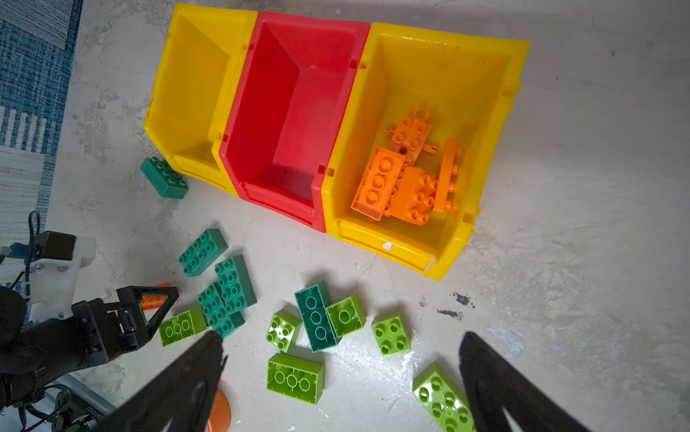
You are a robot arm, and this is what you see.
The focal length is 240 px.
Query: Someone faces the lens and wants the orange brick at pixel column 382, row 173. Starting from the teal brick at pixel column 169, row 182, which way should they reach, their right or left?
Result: left
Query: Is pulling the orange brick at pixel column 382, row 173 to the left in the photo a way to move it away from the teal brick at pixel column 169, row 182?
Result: no
